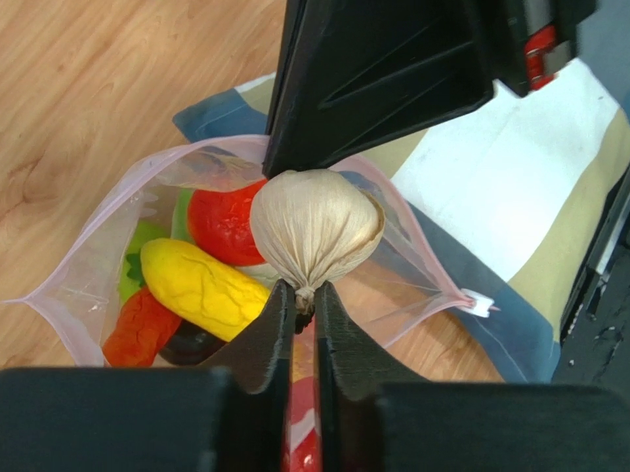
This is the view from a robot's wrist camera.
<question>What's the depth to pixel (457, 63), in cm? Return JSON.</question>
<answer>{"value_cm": 13.0}</answer>
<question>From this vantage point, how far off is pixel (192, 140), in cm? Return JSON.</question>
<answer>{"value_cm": 36.9}</answer>
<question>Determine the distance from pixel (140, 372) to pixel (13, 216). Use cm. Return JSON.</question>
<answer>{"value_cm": 47.8}</answer>
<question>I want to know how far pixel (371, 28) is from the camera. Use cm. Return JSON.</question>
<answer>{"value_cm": 11.8}</answer>
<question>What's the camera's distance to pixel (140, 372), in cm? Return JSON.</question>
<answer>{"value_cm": 3.3}</answer>
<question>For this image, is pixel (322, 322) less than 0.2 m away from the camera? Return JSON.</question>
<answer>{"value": true}</answer>
